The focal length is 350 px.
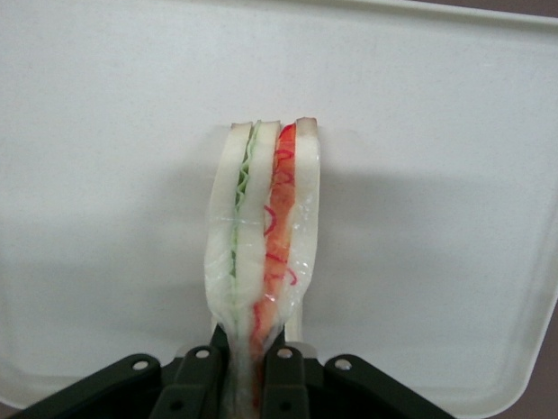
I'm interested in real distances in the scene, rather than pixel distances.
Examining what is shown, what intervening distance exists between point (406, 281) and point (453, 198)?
0.203 feet

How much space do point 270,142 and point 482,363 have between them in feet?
0.763

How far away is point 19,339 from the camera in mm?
230

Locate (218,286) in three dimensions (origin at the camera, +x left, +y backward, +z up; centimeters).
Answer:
(2.2, -12.5, -2.7)

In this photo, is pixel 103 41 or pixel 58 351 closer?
pixel 103 41

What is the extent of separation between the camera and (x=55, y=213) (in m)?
0.209

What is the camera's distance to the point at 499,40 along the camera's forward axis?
0.193 meters

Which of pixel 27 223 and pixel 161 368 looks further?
pixel 27 223

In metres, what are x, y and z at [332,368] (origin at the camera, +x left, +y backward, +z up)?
(-0.017, -0.107, -0.049)

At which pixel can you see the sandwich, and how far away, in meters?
(263, 255), 0.125 meters

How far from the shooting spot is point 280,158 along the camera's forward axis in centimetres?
14.9

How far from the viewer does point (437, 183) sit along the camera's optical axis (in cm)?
21.4

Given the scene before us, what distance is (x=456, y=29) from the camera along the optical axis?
19.0 cm

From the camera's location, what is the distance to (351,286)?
0.232 meters

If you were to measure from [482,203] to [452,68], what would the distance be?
0.085 meters

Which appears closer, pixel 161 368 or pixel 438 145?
pixel 161 368

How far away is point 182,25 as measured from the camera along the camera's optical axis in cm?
18.5

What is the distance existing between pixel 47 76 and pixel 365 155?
0.182 m
